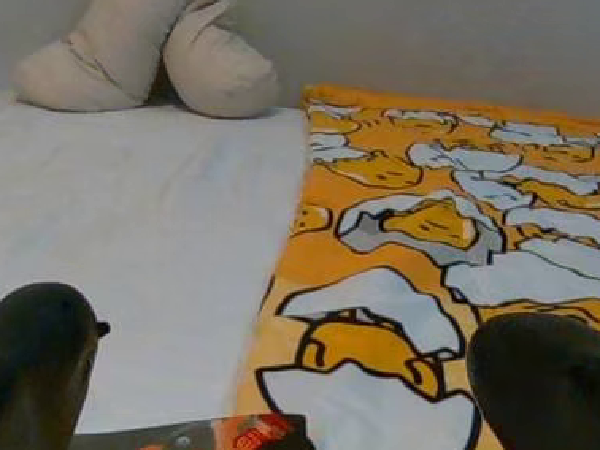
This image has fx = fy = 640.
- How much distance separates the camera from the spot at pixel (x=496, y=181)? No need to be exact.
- 871 millimetres
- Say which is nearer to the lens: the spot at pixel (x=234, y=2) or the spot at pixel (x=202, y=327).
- The spot at pixel (x=202, y=327)
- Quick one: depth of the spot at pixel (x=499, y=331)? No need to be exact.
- 99 millimetres
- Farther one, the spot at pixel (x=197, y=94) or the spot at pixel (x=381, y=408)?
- The spot at pixel (x=197, y=94)
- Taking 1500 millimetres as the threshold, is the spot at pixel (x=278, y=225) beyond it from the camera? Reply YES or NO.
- NO
